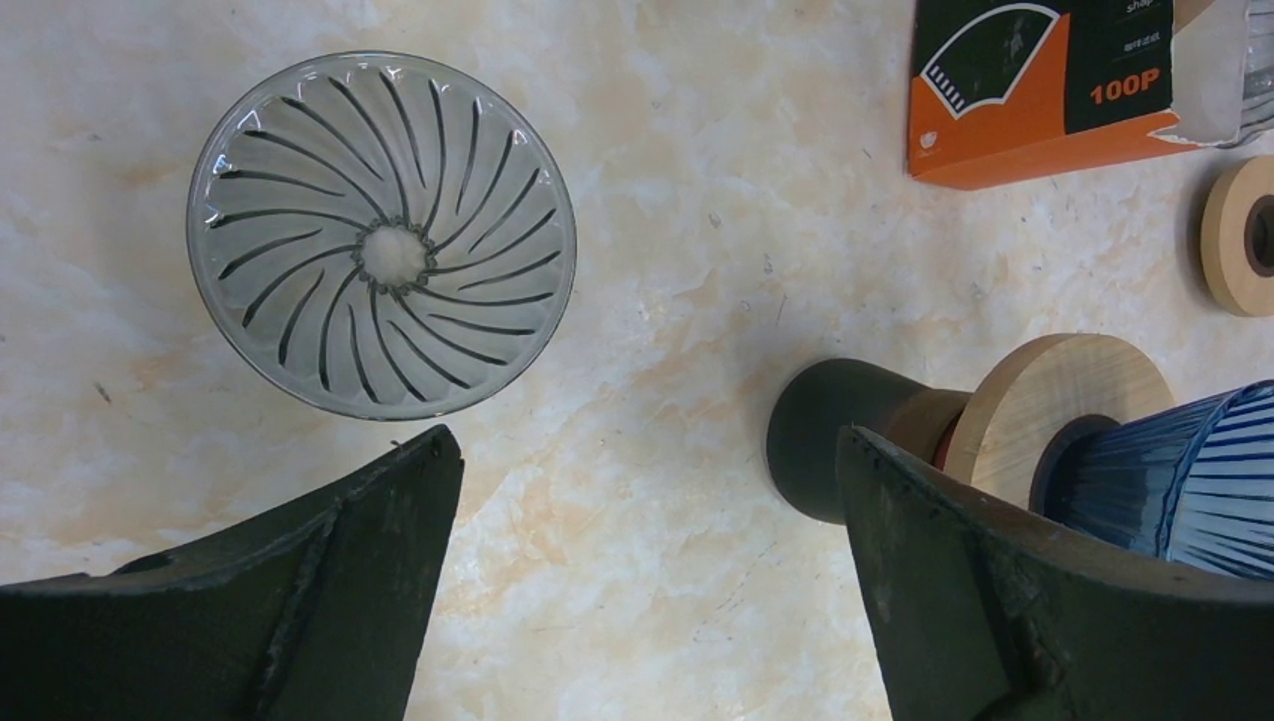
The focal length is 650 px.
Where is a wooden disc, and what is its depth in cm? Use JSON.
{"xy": [1235, 244], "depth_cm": 46.6}
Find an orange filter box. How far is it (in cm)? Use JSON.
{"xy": [1064, 86], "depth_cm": 29.0}
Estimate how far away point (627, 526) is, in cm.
32.2
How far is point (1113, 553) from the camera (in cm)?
7.7
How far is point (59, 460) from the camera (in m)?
0.233
